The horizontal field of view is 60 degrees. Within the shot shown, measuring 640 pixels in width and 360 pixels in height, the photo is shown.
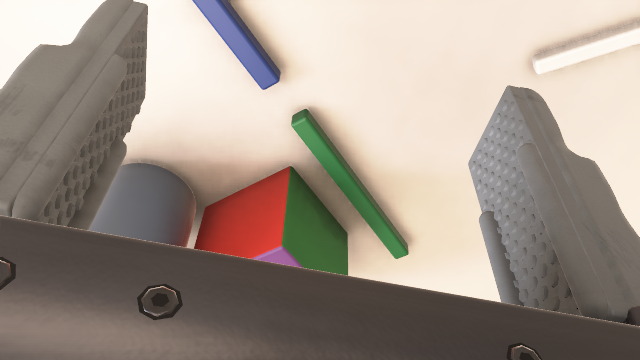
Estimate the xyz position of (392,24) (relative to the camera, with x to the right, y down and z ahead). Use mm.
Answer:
(37, -79, 283)

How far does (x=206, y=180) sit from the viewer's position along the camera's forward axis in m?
0.353

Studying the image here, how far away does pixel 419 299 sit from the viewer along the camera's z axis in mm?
70

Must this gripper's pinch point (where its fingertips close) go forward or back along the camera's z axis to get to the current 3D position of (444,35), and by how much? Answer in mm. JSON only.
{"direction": "forward", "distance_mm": 135}

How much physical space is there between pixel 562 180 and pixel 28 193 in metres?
0.101

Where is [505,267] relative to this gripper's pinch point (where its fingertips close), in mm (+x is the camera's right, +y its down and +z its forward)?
(42, 44, -25)

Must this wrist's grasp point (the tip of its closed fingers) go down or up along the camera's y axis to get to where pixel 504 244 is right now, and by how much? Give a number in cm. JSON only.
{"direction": "down", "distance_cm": 4.0}

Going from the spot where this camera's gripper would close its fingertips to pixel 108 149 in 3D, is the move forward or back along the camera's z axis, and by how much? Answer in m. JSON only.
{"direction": "back", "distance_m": 0.028}

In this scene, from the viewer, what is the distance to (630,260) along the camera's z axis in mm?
101

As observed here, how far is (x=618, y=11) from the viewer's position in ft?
0.905

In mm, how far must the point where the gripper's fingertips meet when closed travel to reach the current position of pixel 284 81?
159

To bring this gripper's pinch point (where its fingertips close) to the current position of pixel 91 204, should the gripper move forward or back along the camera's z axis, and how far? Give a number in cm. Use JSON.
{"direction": "back", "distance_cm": 3.8}

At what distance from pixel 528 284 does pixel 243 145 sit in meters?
0.240

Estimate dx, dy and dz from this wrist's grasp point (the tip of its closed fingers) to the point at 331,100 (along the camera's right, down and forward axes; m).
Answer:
(0.006, -0.020, 0.161)

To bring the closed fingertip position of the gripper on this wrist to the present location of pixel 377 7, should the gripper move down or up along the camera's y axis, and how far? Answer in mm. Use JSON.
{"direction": "up", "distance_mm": 62}

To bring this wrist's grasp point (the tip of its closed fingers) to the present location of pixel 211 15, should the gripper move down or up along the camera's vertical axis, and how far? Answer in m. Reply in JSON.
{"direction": "up", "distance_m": 0.056}

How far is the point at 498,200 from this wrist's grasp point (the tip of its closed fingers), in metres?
0.054

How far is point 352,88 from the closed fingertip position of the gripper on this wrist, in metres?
0.159

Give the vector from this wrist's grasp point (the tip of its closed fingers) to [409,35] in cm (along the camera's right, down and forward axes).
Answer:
(4.6, -5.0, 13.5)

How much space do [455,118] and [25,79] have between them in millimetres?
254
